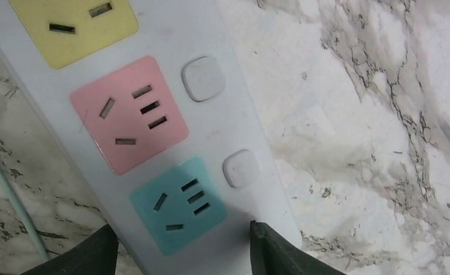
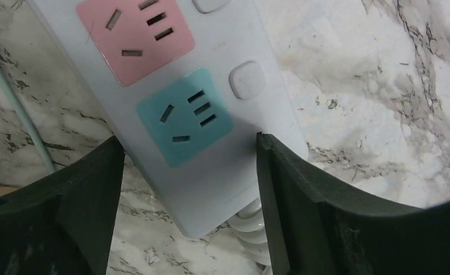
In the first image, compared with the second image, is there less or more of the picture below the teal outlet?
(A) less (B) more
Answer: (A) less
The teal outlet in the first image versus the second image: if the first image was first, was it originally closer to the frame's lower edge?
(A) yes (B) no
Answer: (A) yes
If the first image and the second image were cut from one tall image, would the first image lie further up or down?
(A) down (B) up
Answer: (B) up
